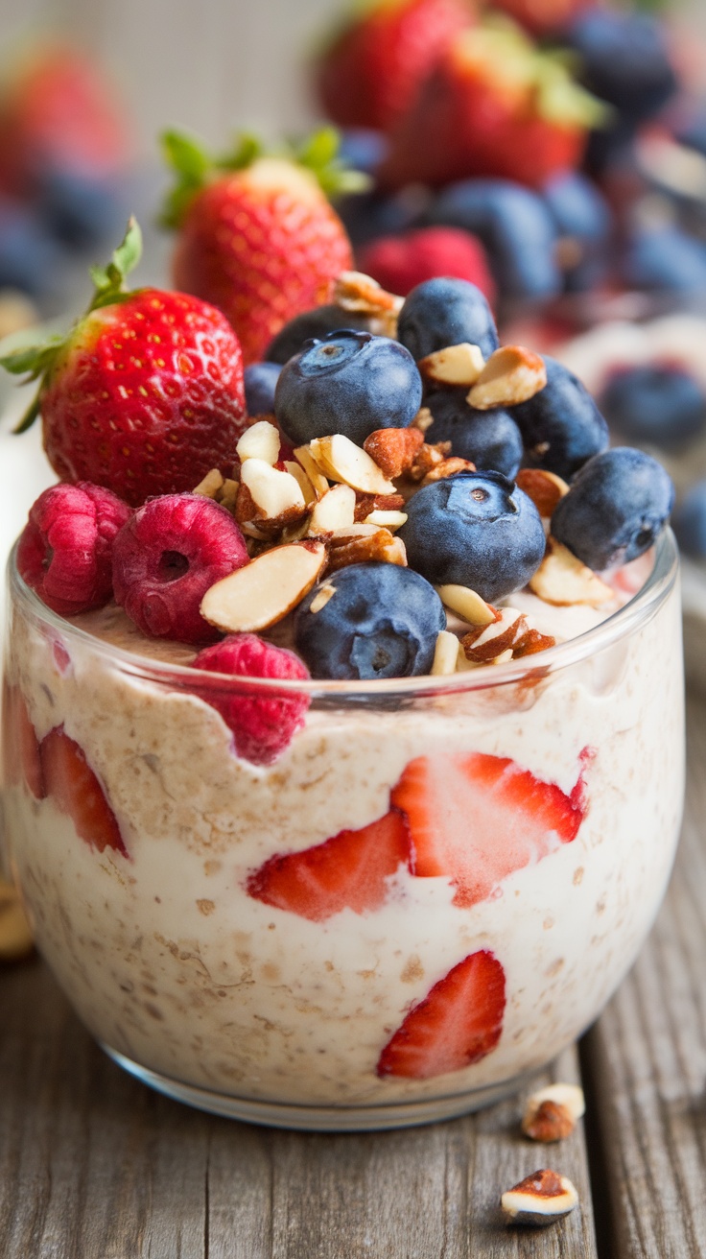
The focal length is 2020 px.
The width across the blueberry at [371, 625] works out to 1.9cm.
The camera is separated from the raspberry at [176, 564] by 25.9cm.
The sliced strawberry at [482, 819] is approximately 1.8cm in width.
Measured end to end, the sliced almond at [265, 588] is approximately 1.7cm.
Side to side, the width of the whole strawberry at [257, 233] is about 2.9cm.
